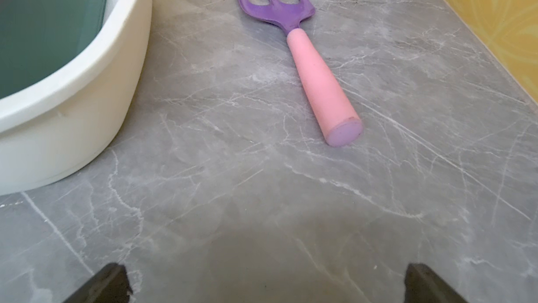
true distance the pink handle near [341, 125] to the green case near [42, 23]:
22.4 centimeters
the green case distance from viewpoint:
21.7 centimeters
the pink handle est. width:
2.3 centimeters
